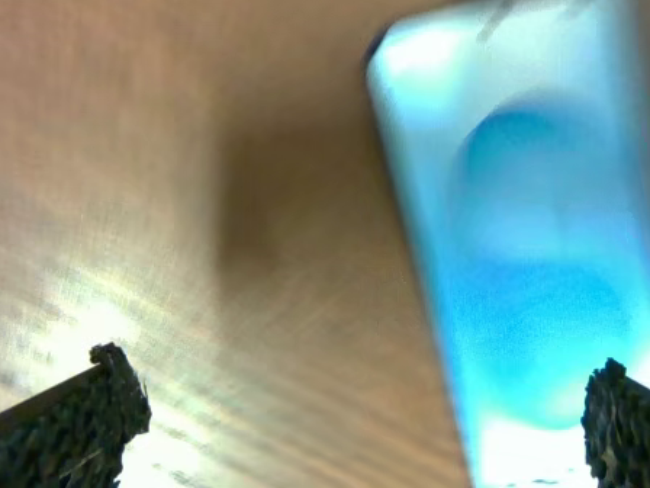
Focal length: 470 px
The gripper should point straight at the slim blue-screened smartphone at x=507, y=79. How far must it move in each in-plane direction (millimeters)? Return JSON. Positive means right and down.
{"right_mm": 42, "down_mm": -51}
What forward advance puts the fingertips level with the slim blue-screened smartphone at x=507, y=79 (millimeters)? Return JSON.
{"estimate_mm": 71}
